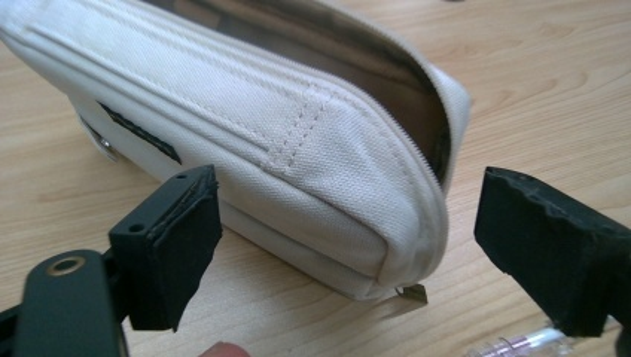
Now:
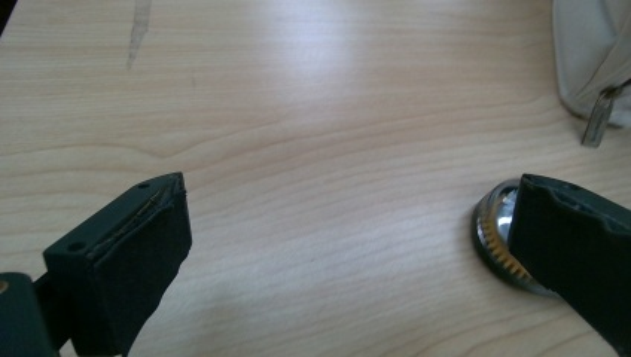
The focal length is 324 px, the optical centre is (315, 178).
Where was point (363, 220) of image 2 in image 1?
out of view
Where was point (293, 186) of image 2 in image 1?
out of view
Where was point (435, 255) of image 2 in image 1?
out of view
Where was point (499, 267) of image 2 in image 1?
out of view
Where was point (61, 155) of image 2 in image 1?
out of view
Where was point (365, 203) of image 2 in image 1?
out of view
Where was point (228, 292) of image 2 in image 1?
out of view
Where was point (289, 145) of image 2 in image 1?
out of view
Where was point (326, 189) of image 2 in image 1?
out of view
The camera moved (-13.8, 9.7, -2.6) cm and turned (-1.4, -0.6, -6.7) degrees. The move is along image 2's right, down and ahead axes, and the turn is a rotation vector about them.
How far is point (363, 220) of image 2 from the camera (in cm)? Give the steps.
In image 1: out of view, so can't triangulate
Depth ≈ 14.3 cm
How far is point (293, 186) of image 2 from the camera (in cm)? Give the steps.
In image 1: out of view, so can't triangulate
Depth ≈ 14.9 cm
